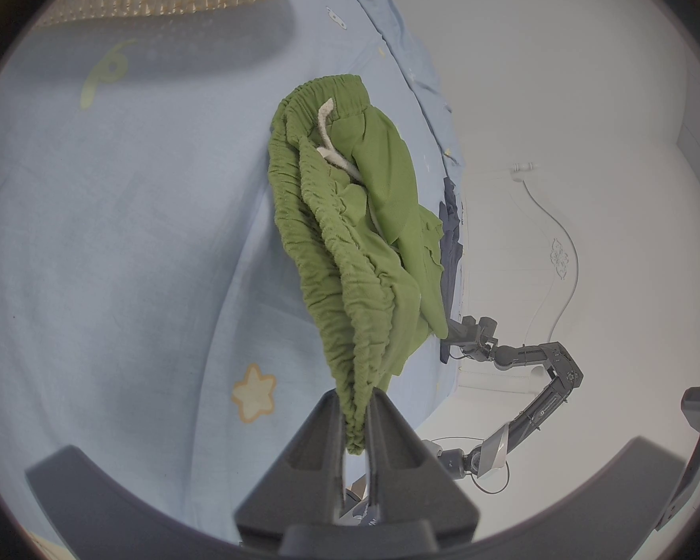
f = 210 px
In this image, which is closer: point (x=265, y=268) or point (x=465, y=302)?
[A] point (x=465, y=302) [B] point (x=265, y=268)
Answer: B
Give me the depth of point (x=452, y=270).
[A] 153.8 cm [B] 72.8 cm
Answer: B
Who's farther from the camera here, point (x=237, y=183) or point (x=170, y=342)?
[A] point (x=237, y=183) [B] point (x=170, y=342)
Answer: A
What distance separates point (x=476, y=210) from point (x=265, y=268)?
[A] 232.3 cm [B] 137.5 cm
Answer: B
